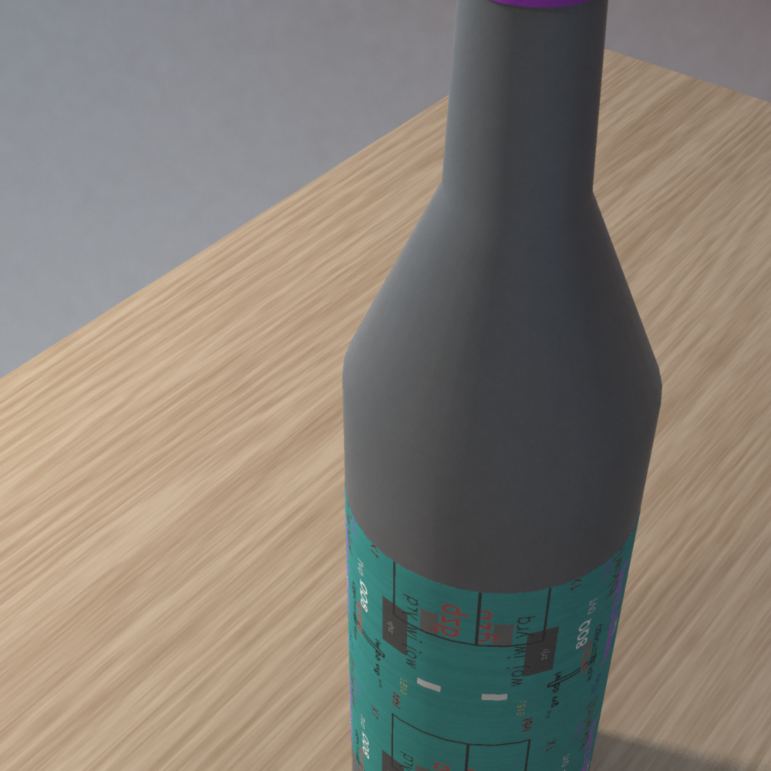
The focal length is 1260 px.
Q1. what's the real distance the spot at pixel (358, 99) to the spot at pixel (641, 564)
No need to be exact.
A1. 235 centimetres

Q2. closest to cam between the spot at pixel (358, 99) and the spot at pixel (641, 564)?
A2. the spot at pixel (641, 564)

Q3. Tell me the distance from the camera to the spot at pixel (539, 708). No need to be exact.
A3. 33 centimetres

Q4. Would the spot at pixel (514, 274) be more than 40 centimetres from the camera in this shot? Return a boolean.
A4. false

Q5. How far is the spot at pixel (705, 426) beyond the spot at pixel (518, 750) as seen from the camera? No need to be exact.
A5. 22 centimetres

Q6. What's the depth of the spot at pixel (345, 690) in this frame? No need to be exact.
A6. 45 centimetres

